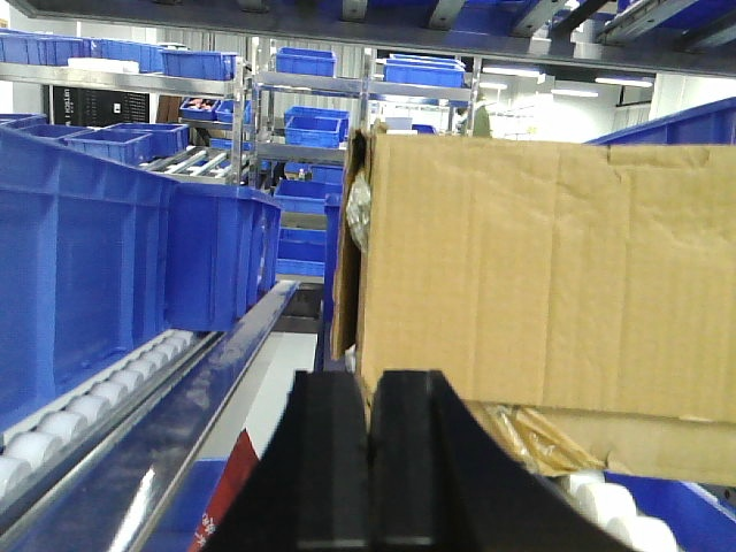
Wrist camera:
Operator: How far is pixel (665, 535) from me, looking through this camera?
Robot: Maybe 10.6 in.
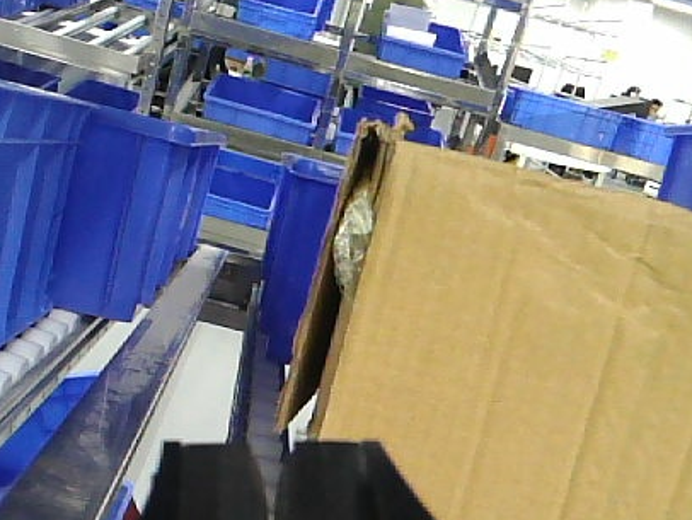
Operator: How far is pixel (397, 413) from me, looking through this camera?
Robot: Maybe 14.2 in.
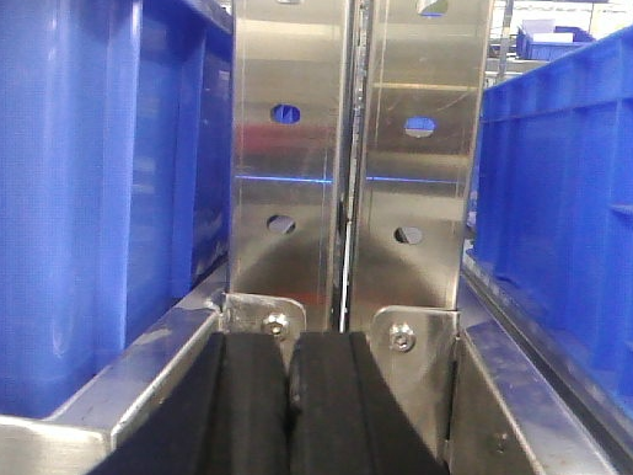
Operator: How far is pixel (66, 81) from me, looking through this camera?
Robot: Maybe 7.4 in.
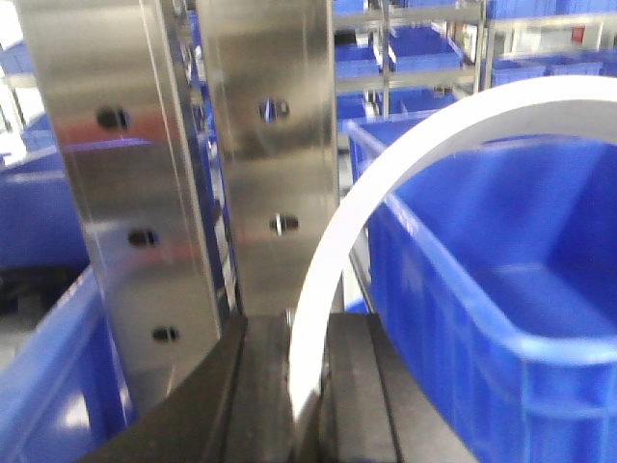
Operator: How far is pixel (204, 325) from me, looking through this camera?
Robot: Maybe 8.7 in.
